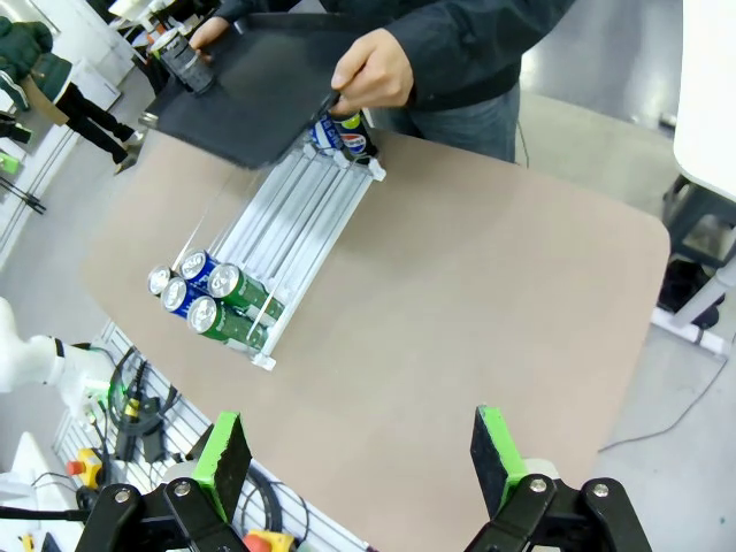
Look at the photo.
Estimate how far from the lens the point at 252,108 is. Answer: From where the picture was taken, the point at 252,108 is about 0.516 m away.
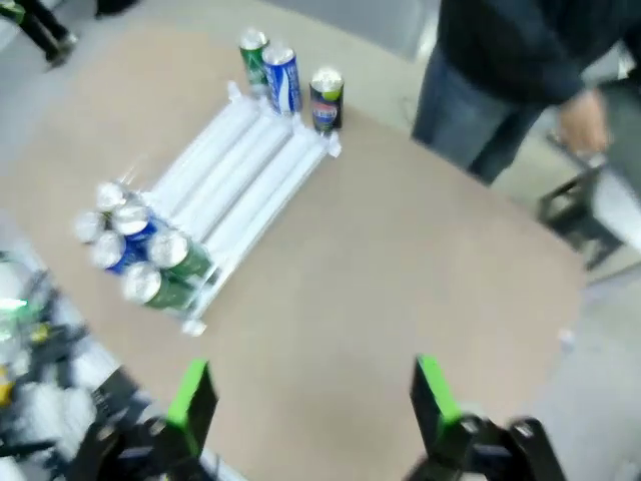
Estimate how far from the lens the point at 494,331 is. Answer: From where the picture was taken, the point at 494,331 is about 0.492 m away.
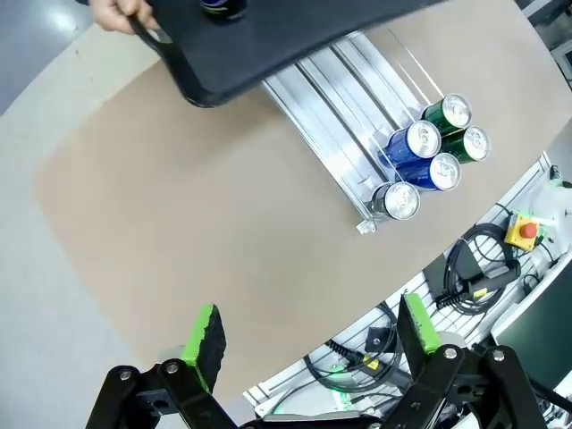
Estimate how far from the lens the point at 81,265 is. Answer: From where the picture was taken, the point at 81,265 is about 0.532 m away.
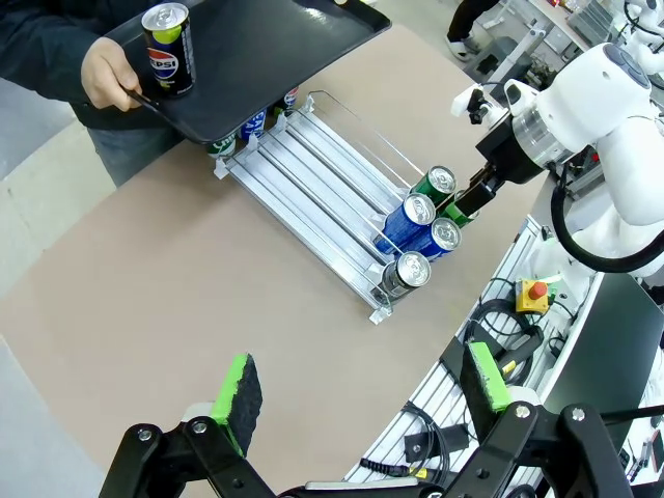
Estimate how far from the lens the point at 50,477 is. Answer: From where the picture was taken, the point at 50,477 is about 0.970 m away.
